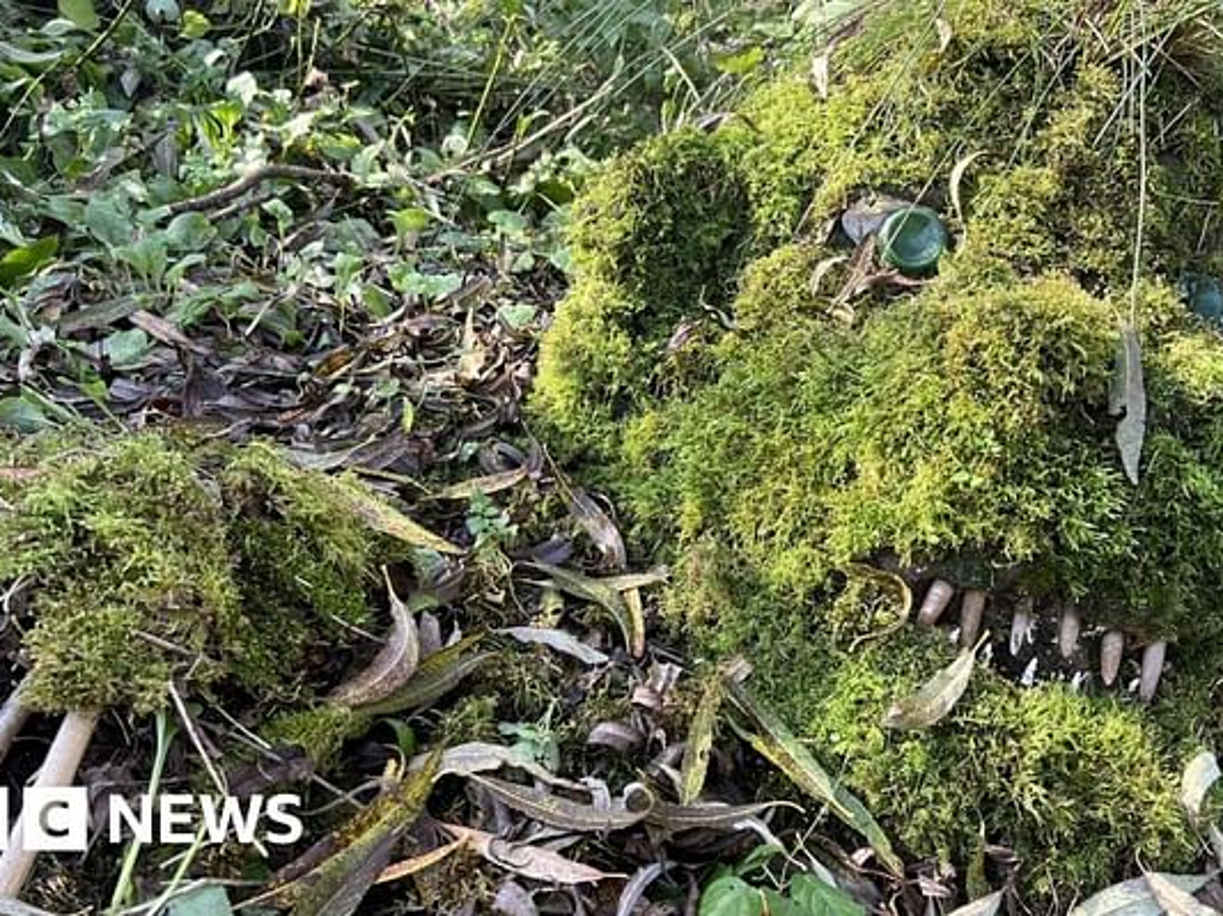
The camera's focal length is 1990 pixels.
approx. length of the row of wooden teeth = 13.2 cm.
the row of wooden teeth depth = 105.5 cm.
